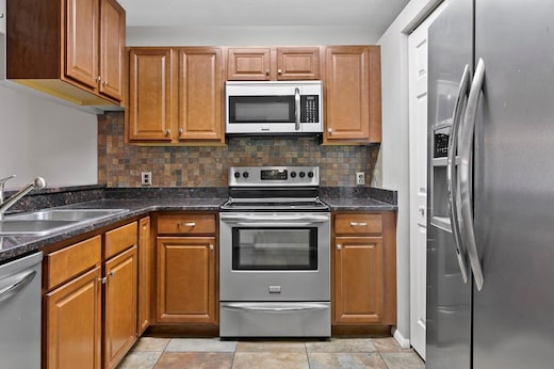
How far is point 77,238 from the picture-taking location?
1511 millimetres

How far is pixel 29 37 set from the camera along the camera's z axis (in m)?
1.81

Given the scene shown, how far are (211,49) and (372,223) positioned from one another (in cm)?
176

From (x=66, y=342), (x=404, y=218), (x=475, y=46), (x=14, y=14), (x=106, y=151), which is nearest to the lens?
(x=475, y=46)

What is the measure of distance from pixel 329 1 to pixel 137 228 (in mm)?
1968

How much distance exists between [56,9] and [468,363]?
227cm

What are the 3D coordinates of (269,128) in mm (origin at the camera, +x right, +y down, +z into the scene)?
(-61, -425, 2748)

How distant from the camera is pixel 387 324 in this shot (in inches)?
102

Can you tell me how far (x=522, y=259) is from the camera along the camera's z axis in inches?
33.1

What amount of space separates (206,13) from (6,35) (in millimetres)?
1301

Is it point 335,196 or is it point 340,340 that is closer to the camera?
point 340,340

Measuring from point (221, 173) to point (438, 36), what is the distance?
2.12 meters

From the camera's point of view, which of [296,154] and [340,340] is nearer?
[340,340]

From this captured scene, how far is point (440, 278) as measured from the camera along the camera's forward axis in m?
1.29

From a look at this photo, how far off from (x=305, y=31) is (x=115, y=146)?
1851 mm

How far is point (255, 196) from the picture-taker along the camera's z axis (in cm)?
302

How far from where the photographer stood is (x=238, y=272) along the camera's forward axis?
2.50m

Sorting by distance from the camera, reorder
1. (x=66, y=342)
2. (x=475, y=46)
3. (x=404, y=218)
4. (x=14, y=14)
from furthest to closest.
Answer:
(x=404, y=218) → (x=14, y=14) → (x=66, y=342) → (x=475, y=46)

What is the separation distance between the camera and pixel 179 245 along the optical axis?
254 cm

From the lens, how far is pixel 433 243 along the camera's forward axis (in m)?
1.36

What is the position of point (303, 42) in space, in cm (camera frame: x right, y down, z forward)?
(22, -118, 300)

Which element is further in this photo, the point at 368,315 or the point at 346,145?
the point at 346,145

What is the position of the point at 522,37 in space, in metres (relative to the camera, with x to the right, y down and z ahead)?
(0.57, -0.34, 0.84)
